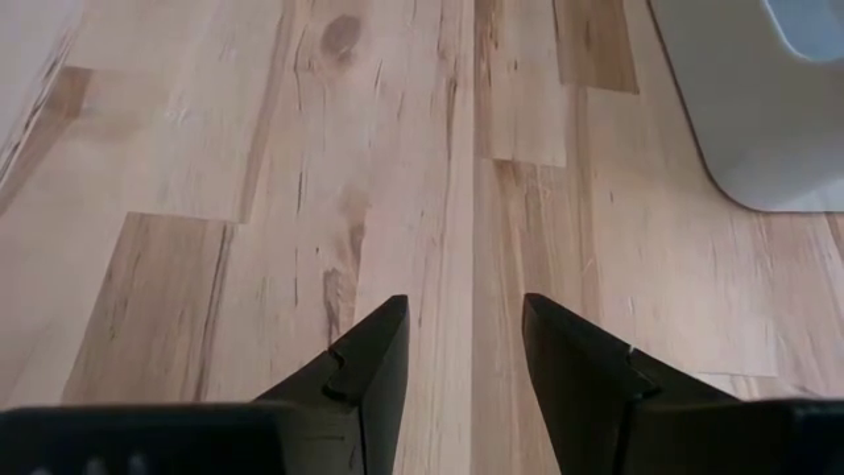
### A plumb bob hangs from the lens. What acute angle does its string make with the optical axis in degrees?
24 deg

